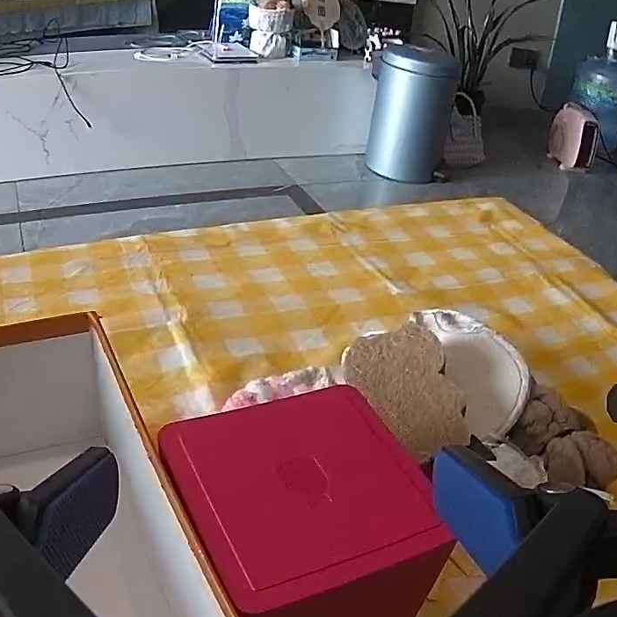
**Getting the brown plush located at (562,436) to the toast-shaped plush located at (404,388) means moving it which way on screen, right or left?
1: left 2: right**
1

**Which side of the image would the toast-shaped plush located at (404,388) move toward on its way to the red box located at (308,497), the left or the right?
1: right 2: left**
2

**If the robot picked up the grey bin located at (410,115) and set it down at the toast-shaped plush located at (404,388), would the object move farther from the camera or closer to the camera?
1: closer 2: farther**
1

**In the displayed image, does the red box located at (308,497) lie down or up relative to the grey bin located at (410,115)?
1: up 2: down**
2

